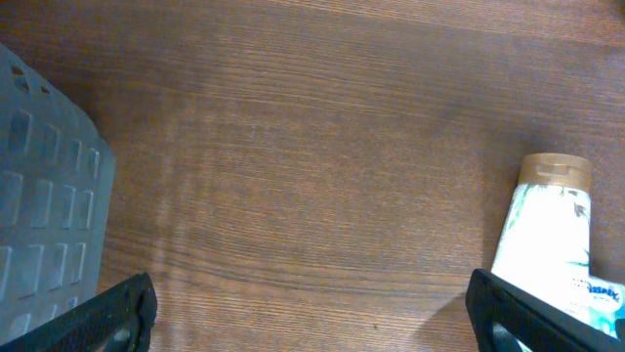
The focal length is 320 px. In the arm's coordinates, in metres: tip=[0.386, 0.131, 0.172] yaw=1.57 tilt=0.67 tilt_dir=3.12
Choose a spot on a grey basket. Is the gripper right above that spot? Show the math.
Grey basket: at (57, 161)
Going straight down, the gripper lands at: (308, 260)
Gap right in the picture ≈ -0.161 m
Gap up in the picture ≈ 0.062 m
Picture right, in the arm's axes = (cos(yaw), sin(yaw)) = (cos(1.57), sin(1.57)) = (0.001, 1.000)
Picture up, in the arm's axes = (-sin(yaw), cos(yaw)) = (-1.000, 0.001)
Move = gap right × picture right + gap up × picture up = -0.161 × (0.001, 1.000) + 0.062 × (-1.000, 0.001) = (-0.062, -0.161) m
Target = tip + move = (0.386, 0.131) + (-0.062, -0.161) = (0.324, -0.030) m
Length of the move = √((-0.062)² + (-0.161)²) = 0.173 m
Lined up (within 0.02 m)? 0.173 ≥ 0.02, so no
